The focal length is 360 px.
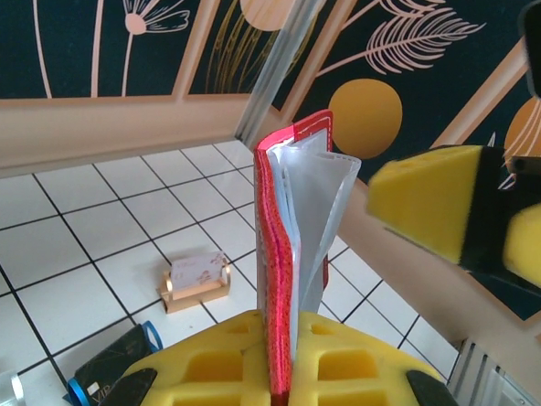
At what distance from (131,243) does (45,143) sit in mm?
237

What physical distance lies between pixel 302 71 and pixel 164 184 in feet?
1.419

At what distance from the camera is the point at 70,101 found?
0.591 m

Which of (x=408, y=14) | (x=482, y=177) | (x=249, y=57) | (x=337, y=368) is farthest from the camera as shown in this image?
(x=249, y=57)

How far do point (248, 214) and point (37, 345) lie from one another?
1.402 feet

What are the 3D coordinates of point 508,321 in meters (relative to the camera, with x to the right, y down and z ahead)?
(0.473, 0.235, 0.715)

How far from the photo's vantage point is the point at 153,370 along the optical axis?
63 mm

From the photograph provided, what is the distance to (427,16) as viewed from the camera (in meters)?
0.676

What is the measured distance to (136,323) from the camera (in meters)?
0.483

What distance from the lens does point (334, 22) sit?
789 mm

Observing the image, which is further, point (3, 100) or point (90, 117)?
point (90, 117)

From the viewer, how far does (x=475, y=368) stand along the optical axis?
27.97 inches

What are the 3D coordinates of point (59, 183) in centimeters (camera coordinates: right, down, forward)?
(-34.9, -3.3, 59.4)

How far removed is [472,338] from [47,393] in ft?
2.538

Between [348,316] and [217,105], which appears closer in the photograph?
[348,316]

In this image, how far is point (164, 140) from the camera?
0.818 meters

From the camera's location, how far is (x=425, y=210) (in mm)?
164
